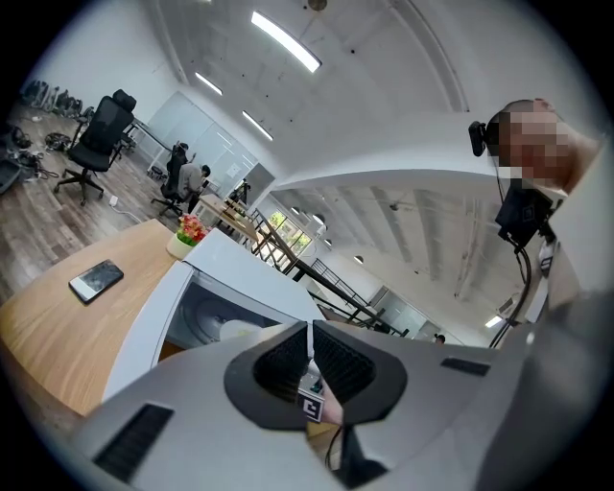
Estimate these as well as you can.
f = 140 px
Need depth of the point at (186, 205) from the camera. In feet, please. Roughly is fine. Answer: About 7 ft.
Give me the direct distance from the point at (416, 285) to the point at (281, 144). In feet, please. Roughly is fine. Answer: About 24 ft.
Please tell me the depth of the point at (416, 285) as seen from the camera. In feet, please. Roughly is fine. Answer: About 16 ft.
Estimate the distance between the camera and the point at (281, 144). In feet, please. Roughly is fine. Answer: About 14 ft.
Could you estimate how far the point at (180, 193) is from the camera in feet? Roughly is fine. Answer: About 6 ft.
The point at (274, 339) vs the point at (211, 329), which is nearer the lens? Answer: The point at (274, 339).
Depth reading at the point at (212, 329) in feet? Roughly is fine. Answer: About 1 ft.
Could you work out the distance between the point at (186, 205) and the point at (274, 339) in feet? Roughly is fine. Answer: About 11 ft.
